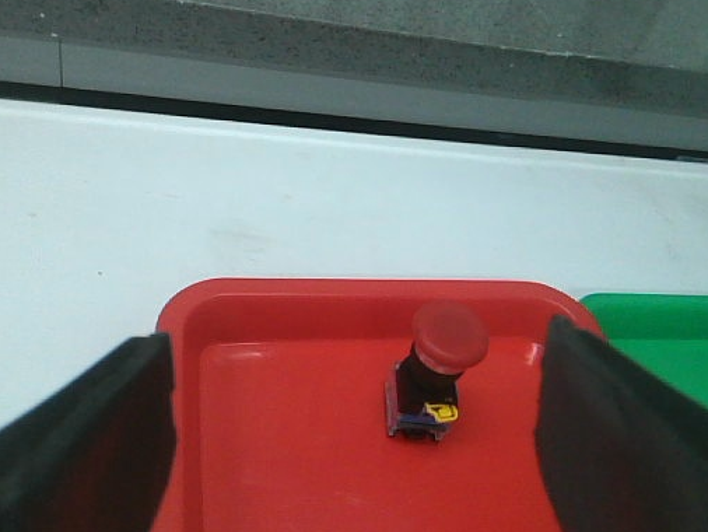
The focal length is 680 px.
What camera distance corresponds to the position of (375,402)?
1.288 feet

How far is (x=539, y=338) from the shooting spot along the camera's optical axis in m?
0.450

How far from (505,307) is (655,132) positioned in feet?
1.042

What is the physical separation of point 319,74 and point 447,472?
0.309m

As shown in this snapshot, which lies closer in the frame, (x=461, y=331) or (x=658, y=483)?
(x=658, y=483)

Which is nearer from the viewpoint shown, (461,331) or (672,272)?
(461,331)

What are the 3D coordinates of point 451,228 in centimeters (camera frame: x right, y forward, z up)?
(7.3, 51.1, 2.8)

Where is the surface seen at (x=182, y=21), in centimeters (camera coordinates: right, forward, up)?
(-12.0, 47.3, 17.1)

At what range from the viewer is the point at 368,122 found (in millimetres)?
579

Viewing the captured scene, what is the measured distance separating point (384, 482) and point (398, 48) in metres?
0.317

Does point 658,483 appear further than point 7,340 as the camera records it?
No

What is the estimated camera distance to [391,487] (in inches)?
14.15

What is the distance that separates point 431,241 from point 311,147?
127 millimetres

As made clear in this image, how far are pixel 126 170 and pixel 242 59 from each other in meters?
0.118

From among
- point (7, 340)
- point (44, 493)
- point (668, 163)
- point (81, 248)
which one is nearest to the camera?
point (44, 493)

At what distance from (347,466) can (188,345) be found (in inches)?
4.15

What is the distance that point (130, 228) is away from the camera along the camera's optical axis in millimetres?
442

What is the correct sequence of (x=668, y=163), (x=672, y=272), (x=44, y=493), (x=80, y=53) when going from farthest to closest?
(x=668, y=163), (x=672, y=272), (x=80, y=53), (x=44, y=493)

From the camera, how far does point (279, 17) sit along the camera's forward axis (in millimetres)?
481

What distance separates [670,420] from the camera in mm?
82

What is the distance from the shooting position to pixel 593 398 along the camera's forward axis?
96 mm

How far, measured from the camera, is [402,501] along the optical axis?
13.99 inches

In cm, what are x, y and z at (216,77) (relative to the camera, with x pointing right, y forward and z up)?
(-10.5, 51.5, 14.3)
